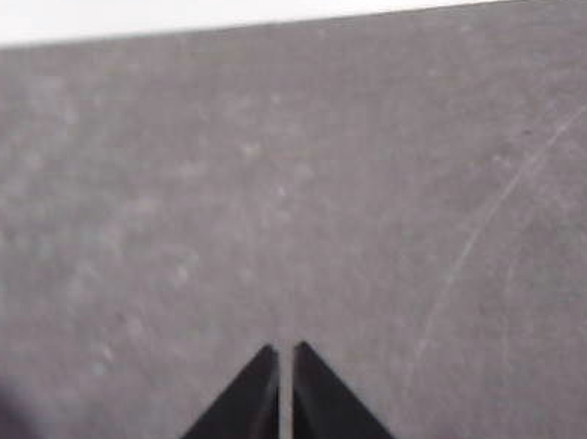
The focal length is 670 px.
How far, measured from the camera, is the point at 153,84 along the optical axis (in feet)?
1.938

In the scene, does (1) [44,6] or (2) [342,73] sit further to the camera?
(1) [44,6]

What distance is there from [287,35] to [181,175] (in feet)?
0.895

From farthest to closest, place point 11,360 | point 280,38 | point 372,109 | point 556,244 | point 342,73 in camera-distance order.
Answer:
point 280,38, point 342,73, point 372,109, point 556,244, point 11,360

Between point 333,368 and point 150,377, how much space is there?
0.268ft

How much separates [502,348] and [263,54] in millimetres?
410

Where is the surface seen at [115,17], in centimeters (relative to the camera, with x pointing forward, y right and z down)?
(69.2, -18.4, -21.0)

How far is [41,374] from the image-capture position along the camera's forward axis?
30.8cm

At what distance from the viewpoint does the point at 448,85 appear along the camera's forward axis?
1.744ft

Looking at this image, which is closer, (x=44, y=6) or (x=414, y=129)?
(x=414, y=129)

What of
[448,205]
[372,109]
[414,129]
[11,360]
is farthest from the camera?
[372,109]

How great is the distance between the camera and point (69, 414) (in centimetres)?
28.8

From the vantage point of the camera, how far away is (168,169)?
458 millimetres

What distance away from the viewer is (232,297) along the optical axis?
34.0cm

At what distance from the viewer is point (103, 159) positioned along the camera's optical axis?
47.9cm

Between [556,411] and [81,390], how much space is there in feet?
0.650

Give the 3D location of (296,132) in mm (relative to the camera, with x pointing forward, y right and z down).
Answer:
(490, 2, -64)

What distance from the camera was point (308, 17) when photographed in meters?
0.686

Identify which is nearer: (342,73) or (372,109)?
(372,109)

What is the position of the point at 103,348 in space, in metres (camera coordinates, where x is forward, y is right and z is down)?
(0.318, -0.089, 0.061)

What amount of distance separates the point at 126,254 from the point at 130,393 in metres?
0.105

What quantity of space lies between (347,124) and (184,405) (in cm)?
26.8

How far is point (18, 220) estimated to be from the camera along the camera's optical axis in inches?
16.54
